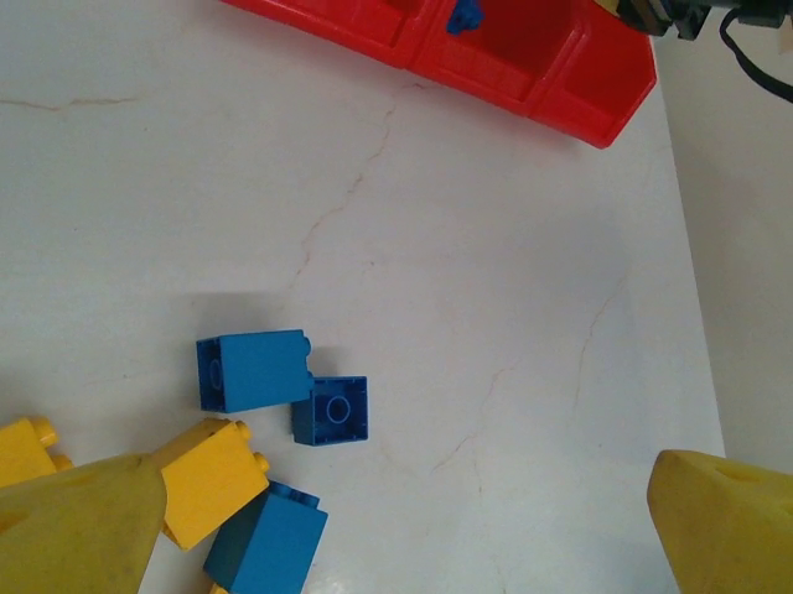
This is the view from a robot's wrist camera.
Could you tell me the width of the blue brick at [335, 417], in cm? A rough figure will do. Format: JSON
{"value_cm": 4}
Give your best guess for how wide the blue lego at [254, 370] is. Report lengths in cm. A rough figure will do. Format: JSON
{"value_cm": 3}
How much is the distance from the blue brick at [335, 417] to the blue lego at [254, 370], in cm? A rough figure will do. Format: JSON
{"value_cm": 5}
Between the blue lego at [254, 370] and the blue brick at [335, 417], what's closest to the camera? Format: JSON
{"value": "blue lego"}
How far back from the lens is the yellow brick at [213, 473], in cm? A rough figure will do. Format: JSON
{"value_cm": 19}
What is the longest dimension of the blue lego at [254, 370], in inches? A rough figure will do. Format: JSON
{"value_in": 2}
